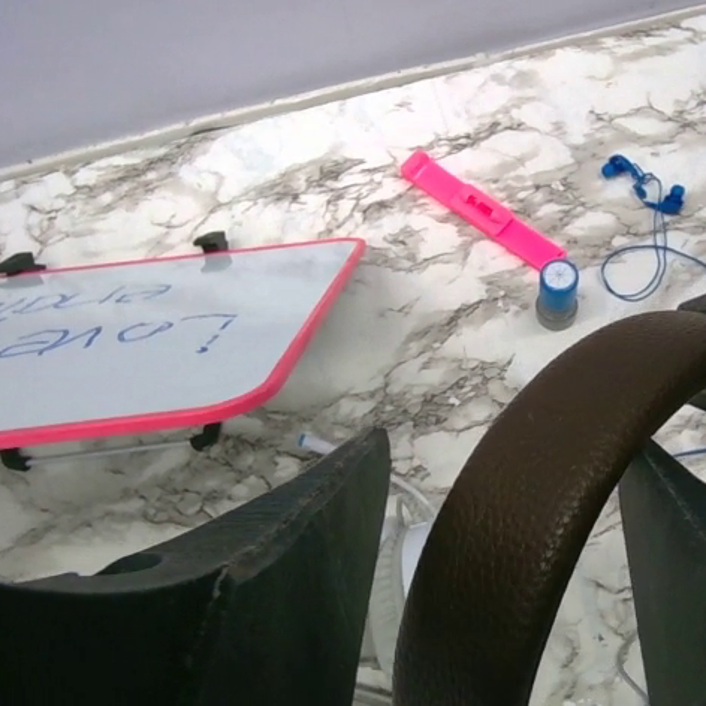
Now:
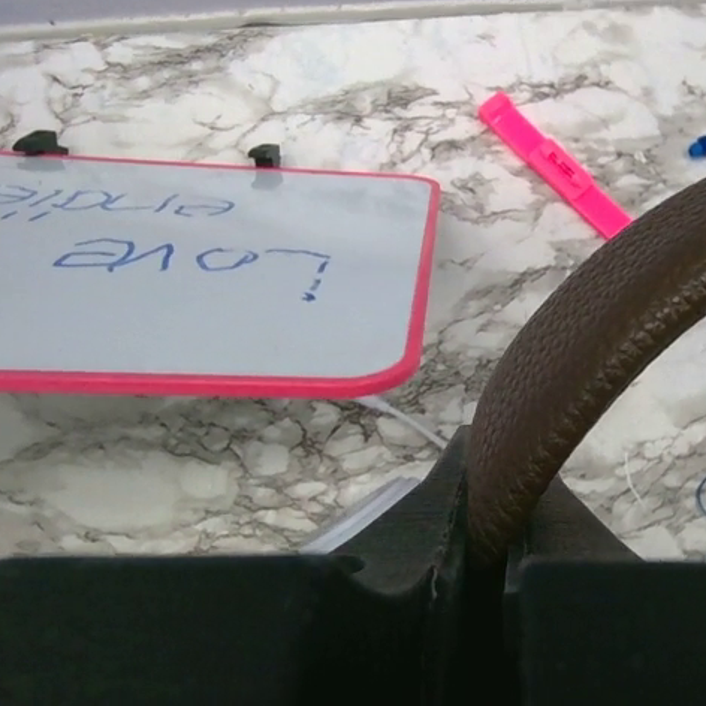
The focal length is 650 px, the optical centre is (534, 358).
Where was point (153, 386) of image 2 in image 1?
[38, 436]
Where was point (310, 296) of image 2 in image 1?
[204, 349]
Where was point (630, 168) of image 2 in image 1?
[549, 197]
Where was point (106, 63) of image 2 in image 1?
[75, 187]
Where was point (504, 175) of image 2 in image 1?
[432, 224]
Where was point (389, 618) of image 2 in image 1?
on the gripper
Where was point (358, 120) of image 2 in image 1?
[295, 198]
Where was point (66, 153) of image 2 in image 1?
[43, 269]
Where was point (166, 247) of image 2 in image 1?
[96, 329]
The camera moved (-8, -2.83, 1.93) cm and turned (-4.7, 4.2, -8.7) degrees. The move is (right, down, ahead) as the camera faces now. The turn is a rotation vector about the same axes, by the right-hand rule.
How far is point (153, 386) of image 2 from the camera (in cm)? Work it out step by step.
Same point in image 1: (38, 436)
Lens distortion: small
With the camera's turn undone = (38, 436) rotated by (4.7, -4.2, 8.7) degrees = (-43, 302)
Shift in x = -43 - 153 = -196 px
Pixels from centre = -43 - 534 = -577 px
Depth = (focal length · move right - pixels from centre · move ahead) / shift = (650 · (-8) - (-577) · 1.93) / (-196) = (-5200 - (-1113.61)) / (-196) = -4086.39 / (-196) = 20.8 cm
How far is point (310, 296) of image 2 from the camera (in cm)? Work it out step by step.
Same point in image 1: (204, 349)
Lens distortion: small
With the camera's turn undone = (204, 349) rotated by (4.7, -4.2, 8.7) degrees = (149, 238)
Shift in x = 149 - 310 = -161 px
Pixels from centre = 149 - 534 = -385 px
Depth = (focal length · move right - pixels from centre · move ahead) / shift = (650 · (-8) - (-385) · 1.93) / (-161) = (-5200 - (-743.05)) / (-161) = -4456.95 / (-161) = 27.7 cm
